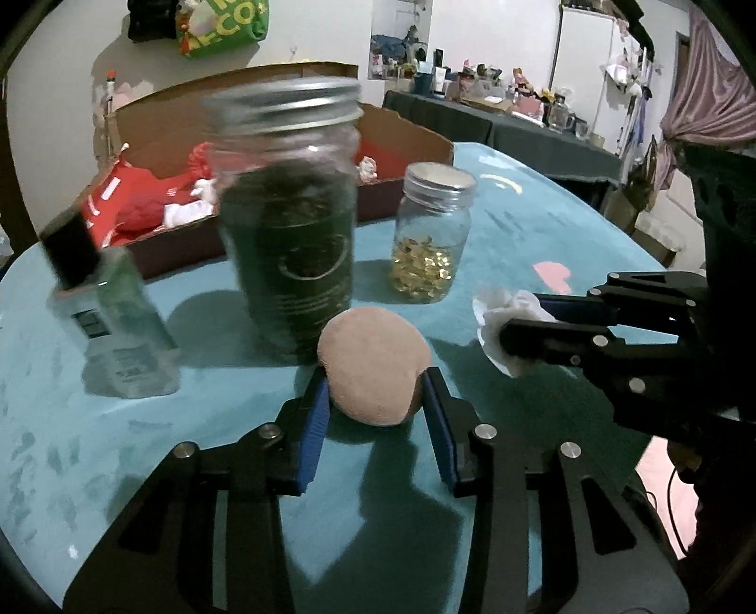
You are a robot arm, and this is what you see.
Input: In the real world, how wide is the round tan puff? Reply in plain English.
Output: About 43 millimeters across.
Input: Work out how far the round tan puff at column 373, row 357 is from the white tissue at column 494, row 305. Reply in plain English.
Output: Around 65 millimeters.
Input: Looking at this photo, what's the depth of the white tissue at column 494, row 305? Reply in plain English.
Output: Approximately 135 millimeters.
Input: What distance is the shallow cardboard box at column 161, row 126 from the camera at? Reply in plain English.
Output: Approximately 266 millimeters.
